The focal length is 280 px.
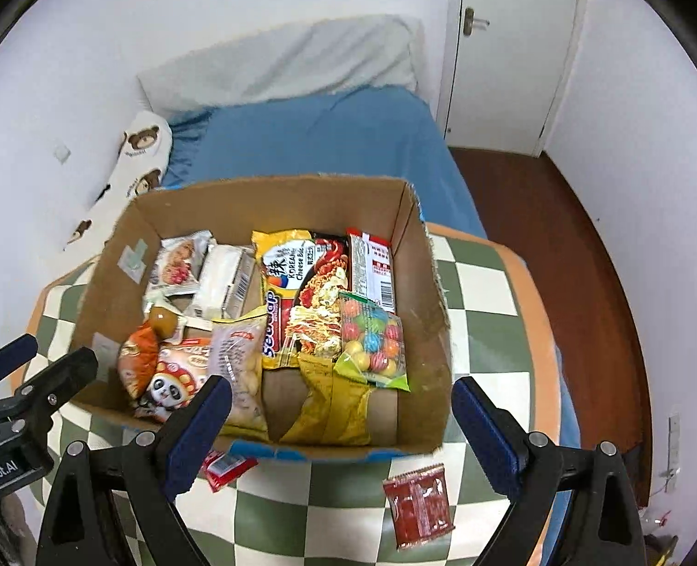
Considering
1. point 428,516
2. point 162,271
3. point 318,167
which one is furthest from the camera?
point 318,167

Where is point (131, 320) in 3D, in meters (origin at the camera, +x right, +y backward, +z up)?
(-0.261, -0.268, -0.041)

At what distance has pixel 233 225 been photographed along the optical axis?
12.97 inches

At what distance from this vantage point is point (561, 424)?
0.779 ft

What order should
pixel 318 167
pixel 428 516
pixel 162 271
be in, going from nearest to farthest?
pixel 428 516 < pixel 162 271 < pixel 318 167

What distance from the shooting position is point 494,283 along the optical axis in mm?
340

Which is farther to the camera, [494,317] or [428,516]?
[494,317]

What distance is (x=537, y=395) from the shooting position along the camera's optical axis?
0.253 m

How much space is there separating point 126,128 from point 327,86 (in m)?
1.105

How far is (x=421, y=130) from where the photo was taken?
1033 mm

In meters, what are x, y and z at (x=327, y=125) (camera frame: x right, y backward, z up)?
(-0.082, -1.073, 0.666)

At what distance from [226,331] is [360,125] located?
1.086 m

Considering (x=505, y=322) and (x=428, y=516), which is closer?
(x=428, y=516)

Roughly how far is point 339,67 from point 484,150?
117.7cm

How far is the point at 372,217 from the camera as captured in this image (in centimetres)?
32.3

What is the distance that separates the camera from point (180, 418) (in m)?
0.070

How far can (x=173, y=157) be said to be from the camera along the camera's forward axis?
107.3cm

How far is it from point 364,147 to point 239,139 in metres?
0.561

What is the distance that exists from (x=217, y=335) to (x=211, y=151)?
1.132 metres

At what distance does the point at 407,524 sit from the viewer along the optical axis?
20.6 centimetres

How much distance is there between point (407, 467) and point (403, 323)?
0.148 meters

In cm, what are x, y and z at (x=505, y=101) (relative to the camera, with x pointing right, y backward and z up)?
(103.0, -137.5, 120.9)

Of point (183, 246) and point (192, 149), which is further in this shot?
point (192, 149)
